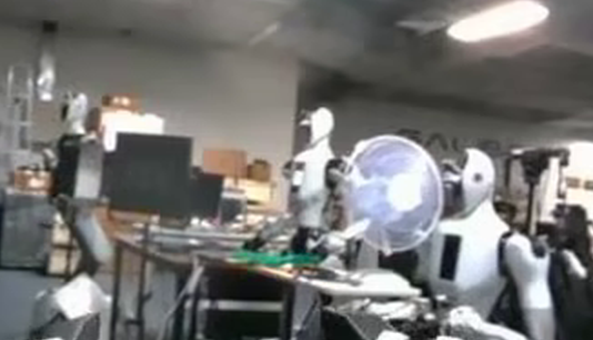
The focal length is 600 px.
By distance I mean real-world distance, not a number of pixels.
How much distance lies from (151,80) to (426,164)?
216.55 inches

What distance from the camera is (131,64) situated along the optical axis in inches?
268.84

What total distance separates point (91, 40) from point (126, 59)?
449 mm

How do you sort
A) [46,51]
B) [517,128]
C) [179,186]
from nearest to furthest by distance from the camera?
1. [179,186]
2. [46,51]
3. [517,128]

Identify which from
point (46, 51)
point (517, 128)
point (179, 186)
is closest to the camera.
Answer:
point (179, 186)

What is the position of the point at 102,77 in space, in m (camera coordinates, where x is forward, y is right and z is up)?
(6.768, -2.276, 1.094)

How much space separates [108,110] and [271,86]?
6.421ft

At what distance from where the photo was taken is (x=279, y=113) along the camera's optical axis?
726.3 centimetres

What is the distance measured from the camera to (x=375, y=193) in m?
1.859

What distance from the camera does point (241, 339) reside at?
4049mm

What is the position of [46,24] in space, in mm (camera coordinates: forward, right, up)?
(6603, -2908, 1704)

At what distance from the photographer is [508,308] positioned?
6.718 feet

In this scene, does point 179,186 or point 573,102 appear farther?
point 573,102

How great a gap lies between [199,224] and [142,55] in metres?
3.521

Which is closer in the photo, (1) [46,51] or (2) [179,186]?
(2) [179,186]

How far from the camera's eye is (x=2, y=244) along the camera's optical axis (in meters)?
5.514

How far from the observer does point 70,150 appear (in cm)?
297.9

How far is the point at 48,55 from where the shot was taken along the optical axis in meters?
6.525

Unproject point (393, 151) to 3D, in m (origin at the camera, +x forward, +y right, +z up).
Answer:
(1.903, 0.284, 0.055)

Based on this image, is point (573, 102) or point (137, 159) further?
point (573, 102)

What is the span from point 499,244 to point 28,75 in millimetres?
6018

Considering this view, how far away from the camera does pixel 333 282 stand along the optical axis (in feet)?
6.108

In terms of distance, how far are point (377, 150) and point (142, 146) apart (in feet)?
3.063
